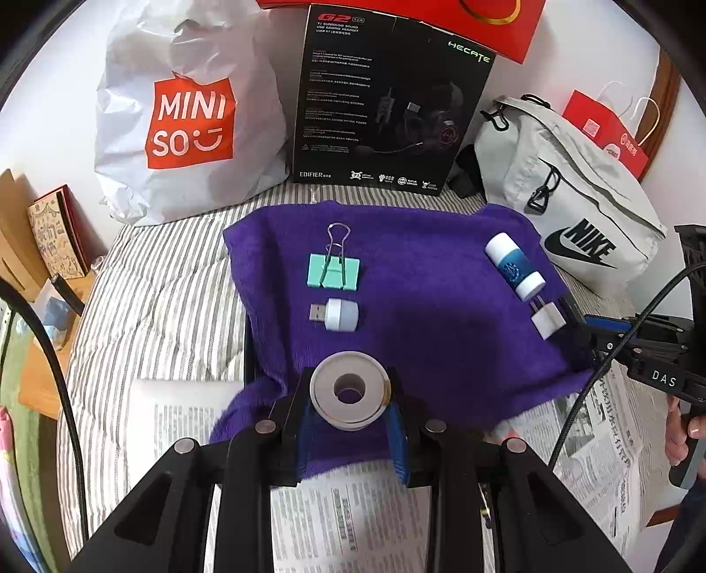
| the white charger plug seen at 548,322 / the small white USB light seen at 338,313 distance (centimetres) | 21.4 |
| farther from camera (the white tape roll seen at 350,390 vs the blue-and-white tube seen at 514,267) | blue-and-white tube |
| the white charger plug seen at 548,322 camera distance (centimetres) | 22.2 |
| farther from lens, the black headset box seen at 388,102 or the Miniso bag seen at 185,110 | black headset box |
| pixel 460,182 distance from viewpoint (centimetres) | 37.0 |
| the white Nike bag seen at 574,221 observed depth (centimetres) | 25.4 |
